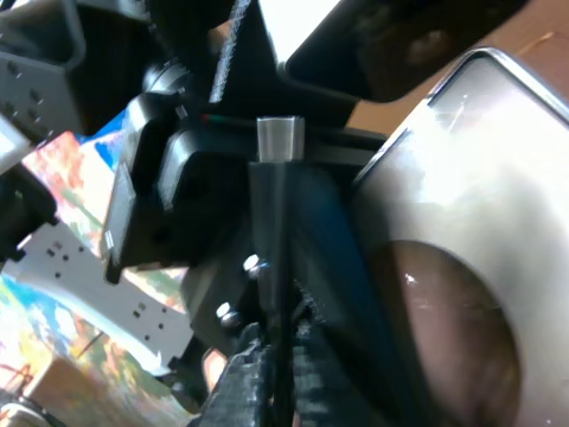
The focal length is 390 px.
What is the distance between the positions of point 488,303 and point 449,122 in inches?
1.51

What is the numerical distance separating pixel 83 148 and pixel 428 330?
1044mm

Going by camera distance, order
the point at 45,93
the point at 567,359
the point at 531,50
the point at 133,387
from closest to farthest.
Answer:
the point at 567,359 → the point at 45,93 → the point at 531,50 → the point at 133,387

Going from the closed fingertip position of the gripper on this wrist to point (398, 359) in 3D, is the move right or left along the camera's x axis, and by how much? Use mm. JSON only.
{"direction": "right", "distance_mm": 30}

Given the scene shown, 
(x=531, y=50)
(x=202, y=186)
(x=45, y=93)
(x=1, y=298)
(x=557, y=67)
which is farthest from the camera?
(x=1, y=298)

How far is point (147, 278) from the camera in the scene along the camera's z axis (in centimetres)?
111.8

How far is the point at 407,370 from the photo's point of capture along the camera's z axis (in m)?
0.091

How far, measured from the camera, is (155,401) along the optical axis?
151.8 centimetres

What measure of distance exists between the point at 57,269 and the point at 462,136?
15.79 inches

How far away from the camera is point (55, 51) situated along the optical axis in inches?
6.59

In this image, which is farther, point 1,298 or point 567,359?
point 1,298

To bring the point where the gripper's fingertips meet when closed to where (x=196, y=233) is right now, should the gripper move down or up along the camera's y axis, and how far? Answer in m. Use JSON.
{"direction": "up", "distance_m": 0.029}

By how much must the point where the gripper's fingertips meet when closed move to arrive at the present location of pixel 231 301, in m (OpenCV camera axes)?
(-0.012, -0.009, 0.017)

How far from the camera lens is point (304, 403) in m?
0.062

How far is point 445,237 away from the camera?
0.288ft

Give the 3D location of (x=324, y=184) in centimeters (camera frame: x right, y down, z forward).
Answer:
(1.1, -0.8, 10.7)

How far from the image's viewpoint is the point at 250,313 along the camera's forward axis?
0.369 feet

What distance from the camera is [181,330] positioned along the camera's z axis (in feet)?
1.400

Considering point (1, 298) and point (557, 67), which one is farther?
point (1, 298)

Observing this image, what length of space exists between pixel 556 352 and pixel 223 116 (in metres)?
0.093

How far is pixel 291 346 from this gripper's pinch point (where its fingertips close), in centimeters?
0.9

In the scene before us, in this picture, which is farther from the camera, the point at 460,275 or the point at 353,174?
the point at 353,174

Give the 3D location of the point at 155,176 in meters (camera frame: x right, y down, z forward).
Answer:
(-0.034, -0.010, 0.101)

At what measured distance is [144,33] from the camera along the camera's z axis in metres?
0.173

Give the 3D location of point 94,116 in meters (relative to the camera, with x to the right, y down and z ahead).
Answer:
(-0.092, -0.047, 0.181)

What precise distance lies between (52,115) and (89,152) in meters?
0.883

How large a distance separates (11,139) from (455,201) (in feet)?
0.773
